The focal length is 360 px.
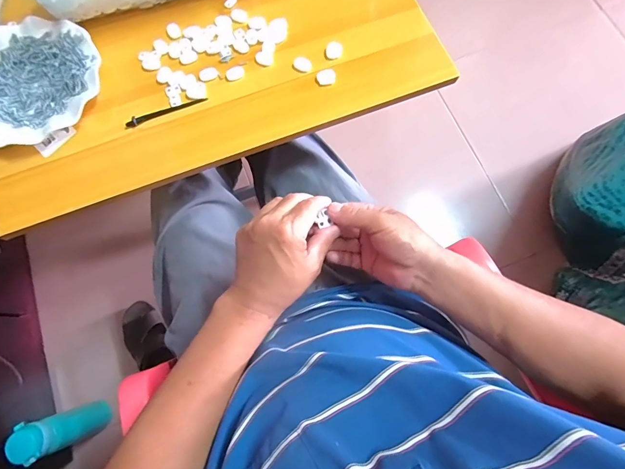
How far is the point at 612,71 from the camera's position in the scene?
1043mm

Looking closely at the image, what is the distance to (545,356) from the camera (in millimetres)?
332

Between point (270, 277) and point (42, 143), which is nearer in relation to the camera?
point (270, 277)

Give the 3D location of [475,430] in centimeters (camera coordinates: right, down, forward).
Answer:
(10.0, 12.0, 22.5)

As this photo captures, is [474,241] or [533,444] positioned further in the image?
[474,241]

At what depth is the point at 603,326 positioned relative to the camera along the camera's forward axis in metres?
0.332

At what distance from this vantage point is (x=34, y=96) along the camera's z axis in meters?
0.453

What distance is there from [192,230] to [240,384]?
23.3cm

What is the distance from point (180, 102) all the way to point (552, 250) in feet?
3.123

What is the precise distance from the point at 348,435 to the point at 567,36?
4.370 ft

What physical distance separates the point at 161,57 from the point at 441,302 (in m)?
0.464

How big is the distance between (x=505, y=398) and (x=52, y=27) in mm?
644

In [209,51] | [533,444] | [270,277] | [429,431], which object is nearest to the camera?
[533,444]

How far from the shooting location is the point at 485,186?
3.230ft

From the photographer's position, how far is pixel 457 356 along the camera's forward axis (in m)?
0.326

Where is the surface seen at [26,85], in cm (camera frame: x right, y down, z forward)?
(-37.1, -19.4, 45.6)

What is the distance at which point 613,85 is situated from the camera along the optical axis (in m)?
1.051

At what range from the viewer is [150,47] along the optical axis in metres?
0.477

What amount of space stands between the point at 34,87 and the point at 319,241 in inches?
16.84

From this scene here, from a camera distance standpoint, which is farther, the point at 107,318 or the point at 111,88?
the point at 107,318

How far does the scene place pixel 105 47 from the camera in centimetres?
47.7

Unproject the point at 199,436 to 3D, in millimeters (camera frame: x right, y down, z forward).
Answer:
(-96, 171, 306)

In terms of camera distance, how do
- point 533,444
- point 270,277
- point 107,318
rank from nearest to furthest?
point 533,444, point 270,277, point 107,318
